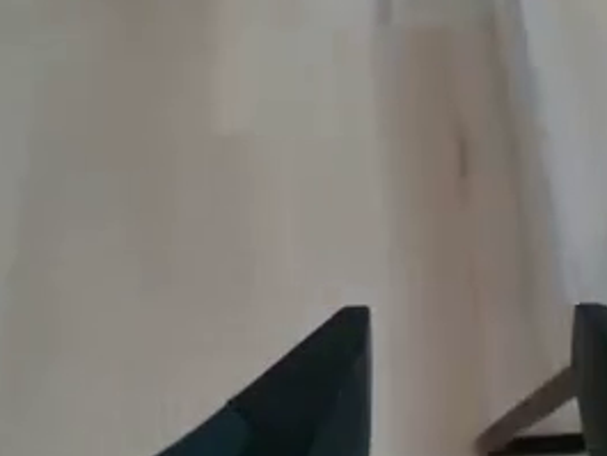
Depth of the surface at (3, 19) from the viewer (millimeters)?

Maybe 468 mm.

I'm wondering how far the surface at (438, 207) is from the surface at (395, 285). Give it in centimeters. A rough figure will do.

About 5 cm, straight-line.

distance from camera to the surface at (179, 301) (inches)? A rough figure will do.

16 in from the camera.

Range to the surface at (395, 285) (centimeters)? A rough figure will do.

40 cm or so.

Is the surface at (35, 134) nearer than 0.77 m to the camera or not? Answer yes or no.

Yes.

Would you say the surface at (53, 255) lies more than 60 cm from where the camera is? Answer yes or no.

No.

